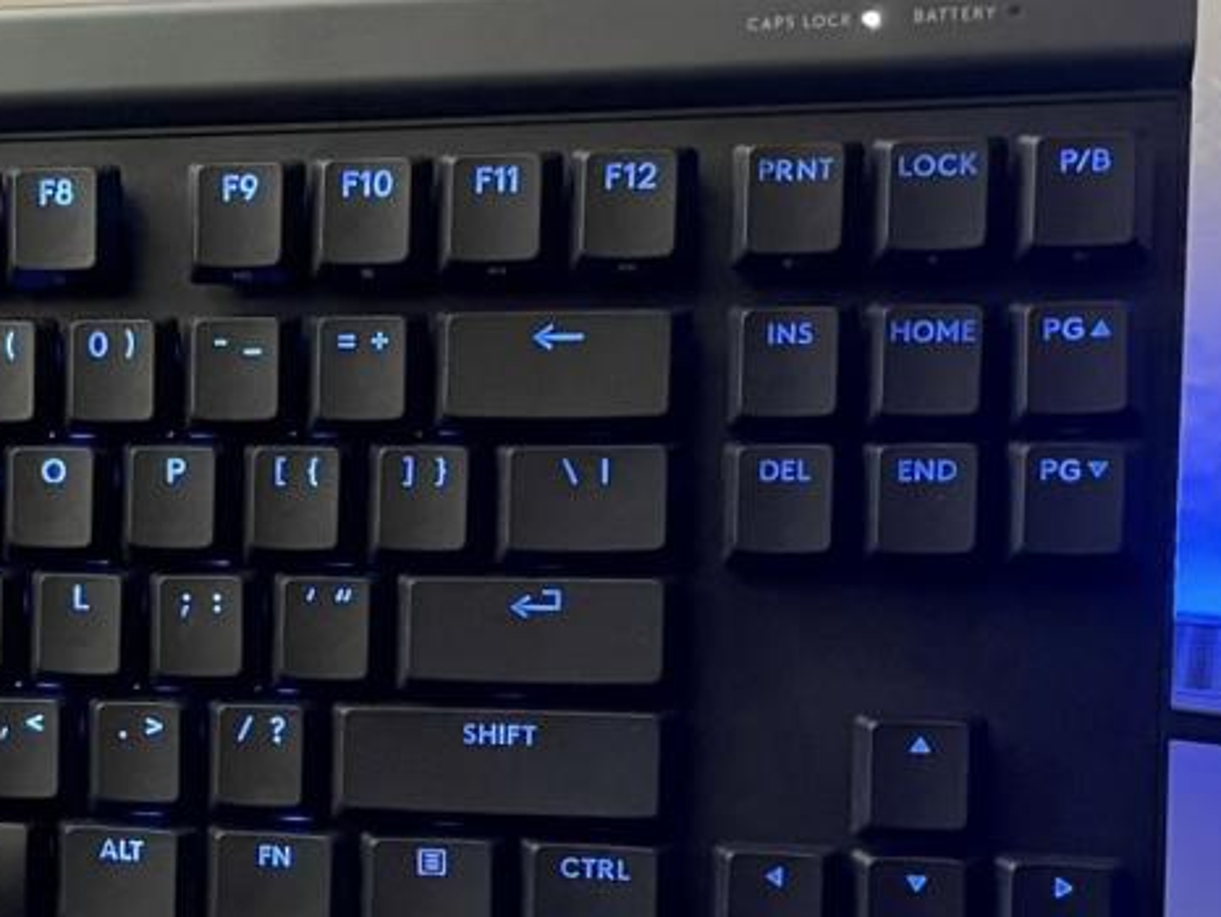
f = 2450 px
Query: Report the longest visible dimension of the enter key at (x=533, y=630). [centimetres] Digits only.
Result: 4.2
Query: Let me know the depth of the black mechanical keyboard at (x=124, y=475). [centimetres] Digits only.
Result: 40.9
